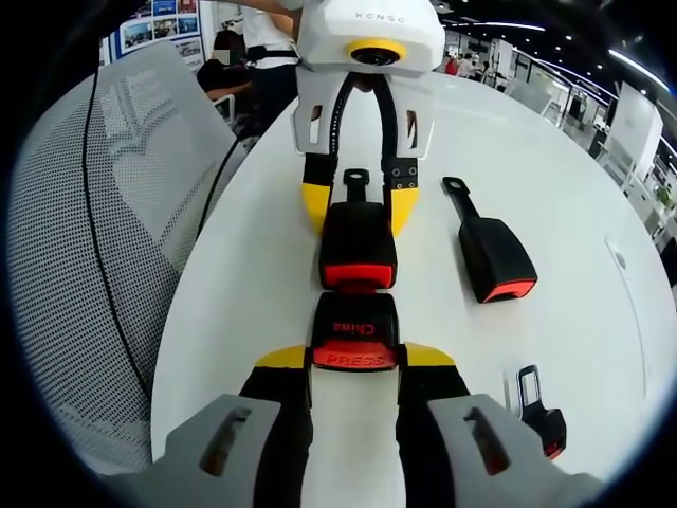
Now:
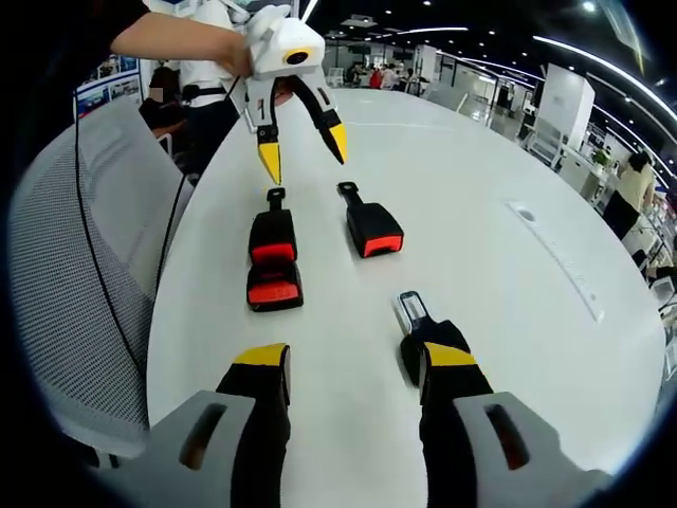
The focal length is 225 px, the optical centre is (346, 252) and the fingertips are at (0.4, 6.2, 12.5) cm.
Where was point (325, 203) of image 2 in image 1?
[426, 203]
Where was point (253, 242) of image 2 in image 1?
[327, 250]
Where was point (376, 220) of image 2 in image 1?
[503, 249]
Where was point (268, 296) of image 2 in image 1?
[349, 361]
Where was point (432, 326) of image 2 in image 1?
[541, 416]
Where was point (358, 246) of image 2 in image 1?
[475, 281]
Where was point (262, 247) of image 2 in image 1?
[345, 265]
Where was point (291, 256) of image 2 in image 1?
[386, 282]
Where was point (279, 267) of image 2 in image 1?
[369, 311]
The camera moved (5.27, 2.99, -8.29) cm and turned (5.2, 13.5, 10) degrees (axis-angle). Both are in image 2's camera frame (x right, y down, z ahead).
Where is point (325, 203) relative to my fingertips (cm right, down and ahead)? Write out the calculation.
Match in image 1: (426, 203)
Lens distortion: too large to triangulate
Depth by eye ≈ 31.6 cm
Right of the camera ≈ -3.1 cm
Down from the camera ≈ -7.0 cm
Offset = (right, down, depth) - fingertips = (-3.1, -7.0, 31.6) - (0.4, 6.2, 12.5) = (-3.5, -13.2, 19.1) cm
Between the fingers? no
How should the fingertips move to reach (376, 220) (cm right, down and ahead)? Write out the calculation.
Match in image 1: (503, 249)
Lens distortion: too large to triangulate
Depth by eye ≈ 24.8 cm
Right of the camera = (x - centre x) · depth / focal length = (376 - 346) · 24.8 / 225 = 3.3 cm
Down from the camera = (y - centre y) · depth / focal length = (220 - 252) · 24.8 / 225 = -3.5 cm
Offset = (right, down, depth) - fingertips = (3.3, -3.5, 24.8) - (0.4, 6.2, 12.5) = (2.9, -9.7, 12.3) cm
Between the fingers? no
